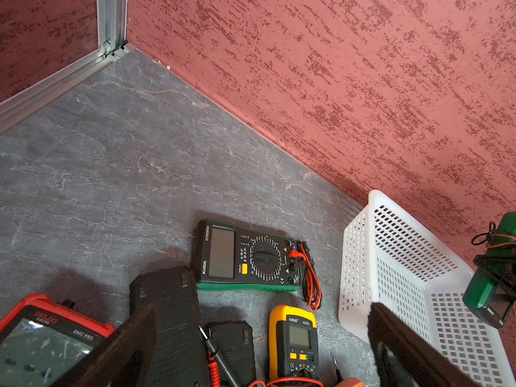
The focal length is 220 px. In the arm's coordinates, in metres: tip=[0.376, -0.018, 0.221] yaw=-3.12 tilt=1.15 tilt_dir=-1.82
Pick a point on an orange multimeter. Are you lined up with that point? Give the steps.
Orange multimeter: pixel (41, 339)
Going straight down, the gripper lands at: (176, 334)
Offset right in the picture ≈ -0.099 m
Offset up in the picture ≈ -0.006 m
Picture right, in the arm's axes = (cos(yaw), sin(yaw)) = (cos(-3.12), sin(-3.12)) = (-1.000, -0.022)
Picture up, in the arm's axes = (-sin(yaw), cos(yaw)) = (0.022, -1.000)
Move = offset right × picture right + offset up × picture up = -0.099 × (-1.000, -0.022) + (-0.006) × (0.022, -1.000) = (0.099, 0.008) m
Target = tip + move = (0.376, -0.018) + (0.099, 0.008) = (0.475, -0.010) m
Distance to move = √(0.099² + 0.008²) = 0.099 m
Lined up (within 0.02 m)? 0.099 ≥ 0.02, so no
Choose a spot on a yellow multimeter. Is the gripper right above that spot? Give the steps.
Yellow multimeter: pixel (292, 328)
Going straight down, the gripper lands at: (176, 334)
Offset right in the picture ≈ 0.150 m
Offset up in the picture ≈ 0.010 m
Picture right, in the arm's axes = (cos(yaw), sin(yaw)) = (cos(-3.12), sin(-3.12)) = (-1.000, -0.022)
Picture up, in the arm's axes = (-sin(yaw), cos(yaw)) = (0.022, -1.000)
Move = offset right × picture right + offset up × picture up = 0.150 × (-1.000, -0.022) + 0.010 × (0.022, -1.000) = (-0.150, -0.013) m
Target = tip + move = (0.376, -0.018) + (-0.150, -0.013) = (0.226, -0.031) m
Distance to move = √((-0.150)² + (-0.013)²) = 0.151 m
Lined up (within 0.02 m)? 0.151 ≥ 0.02, so no
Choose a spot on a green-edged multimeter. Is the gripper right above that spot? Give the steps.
Green-edged multimeter: pixel (241, 258)
Going straight down, the gripper lands at: (176, 334)
Offset right in the picture ≈ 0.075 m
Offset up in the picture ≈ 0.087 m
Picture right, in the arm's axes = (cos(yaw), sin(yaw)) = (cos(-3.12), sin(-3.12)) = (-1.000, -0.022)
Picture up, in the arm's axes = (-sin(yaw), cos(yaw)) = (0.022, -1.000)
Move = offset right × picture right + offset up × picture up = 0.075 × (-1.000, -0.022) + 0.087 × (0.022, -1.000) = (-0.073, -0.089) m
Target = tip + move = (0.376, -0.018) + (-0.073, -0.089) = (0.303, -0.107) m
Distance to move = √((-0.073)² + (-0.089)²) = 0.115 m
Lined up (within 0.02 m)? 0.115 ≥ 0.02, so no
